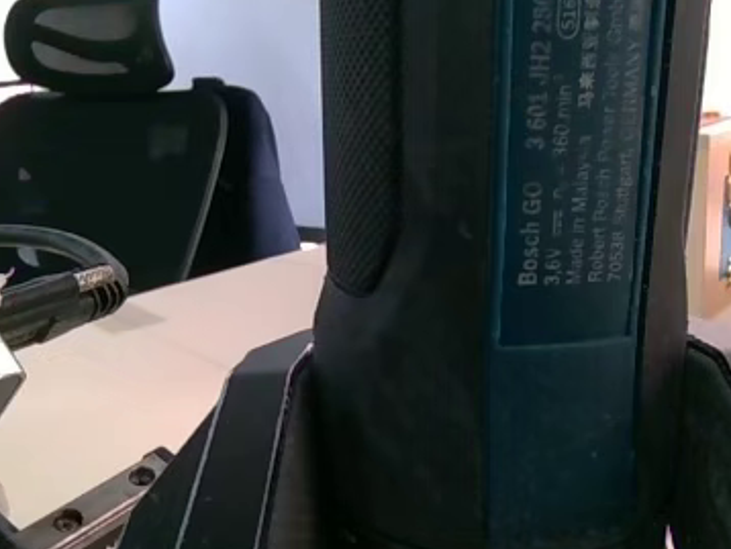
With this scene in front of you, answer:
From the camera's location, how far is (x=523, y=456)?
0.07 meters

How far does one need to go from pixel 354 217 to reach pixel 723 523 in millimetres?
44

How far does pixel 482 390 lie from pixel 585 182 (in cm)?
2.0

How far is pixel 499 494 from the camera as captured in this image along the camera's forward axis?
7.3 centimetres

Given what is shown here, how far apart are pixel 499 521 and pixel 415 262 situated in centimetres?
2.6

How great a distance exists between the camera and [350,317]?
7.6 cm

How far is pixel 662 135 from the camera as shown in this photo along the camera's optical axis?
67 millimetres

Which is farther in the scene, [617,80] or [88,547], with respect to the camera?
[88,547]

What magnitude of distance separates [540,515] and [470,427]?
1.2cm

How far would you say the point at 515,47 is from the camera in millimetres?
64

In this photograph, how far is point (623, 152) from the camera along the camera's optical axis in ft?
0.21

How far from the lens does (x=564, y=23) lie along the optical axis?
0.06 m

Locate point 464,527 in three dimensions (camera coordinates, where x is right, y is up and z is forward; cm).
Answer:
(0.9, -2.4, 7.4)

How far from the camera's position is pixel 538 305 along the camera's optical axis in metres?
0.07

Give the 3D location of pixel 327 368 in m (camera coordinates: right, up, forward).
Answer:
(-0.004, -0.009, 0.079)

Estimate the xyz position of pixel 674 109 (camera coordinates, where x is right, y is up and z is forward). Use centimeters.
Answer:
(2.6, 1.4, 6.7)

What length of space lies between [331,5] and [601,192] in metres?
0.03

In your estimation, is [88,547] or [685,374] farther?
[88,547]

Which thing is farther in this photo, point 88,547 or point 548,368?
point 88,547

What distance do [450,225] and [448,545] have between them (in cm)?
3.1

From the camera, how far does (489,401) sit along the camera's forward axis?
0.07m
